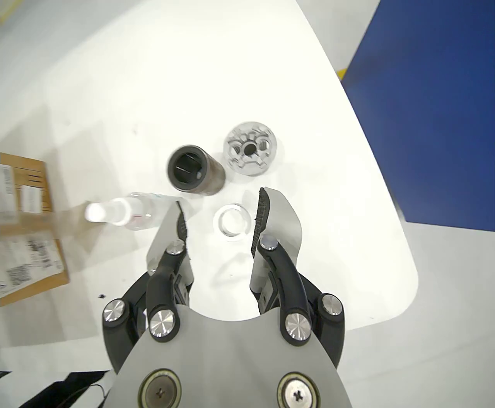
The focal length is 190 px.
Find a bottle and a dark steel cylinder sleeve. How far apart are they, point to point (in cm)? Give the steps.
Bottle: at (136, 211), depth ~ 16.9 cm
Dark steel cylinder sleeve: at (193, 172), depth ~ 24.3 cm
Offset across the image ~ 5.7 cm
Depth offset = 24.3 - 16.9 = 7.4 cm
Straight-line distance = sqrt(offset across the image**2 + depth offset**2) = sqrt(5.7**2 + 7.4**2) = 9.3 cm
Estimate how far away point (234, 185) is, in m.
0.258
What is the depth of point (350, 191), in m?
0.227
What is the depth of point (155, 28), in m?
0.296
